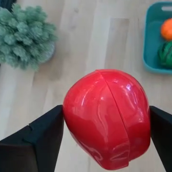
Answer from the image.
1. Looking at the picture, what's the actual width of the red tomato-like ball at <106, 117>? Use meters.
0.053 meters
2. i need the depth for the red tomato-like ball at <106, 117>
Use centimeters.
8.4 centimeters
